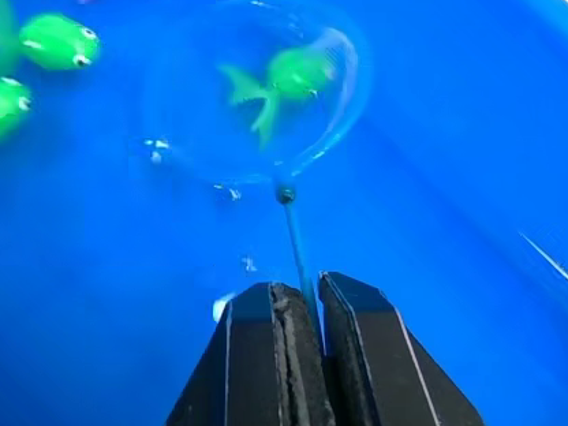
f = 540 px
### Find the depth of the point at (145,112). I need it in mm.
The point at (145,112) sits about 158 mm away.

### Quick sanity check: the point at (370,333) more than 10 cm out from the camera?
No.

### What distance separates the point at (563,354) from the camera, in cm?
It's roughly 16.0 cm from the lens.

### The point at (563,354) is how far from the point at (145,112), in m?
About 0.143 m, straight-line.

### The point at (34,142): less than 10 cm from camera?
No.

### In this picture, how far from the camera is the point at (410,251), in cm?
Its depth is about 16.1 cm.

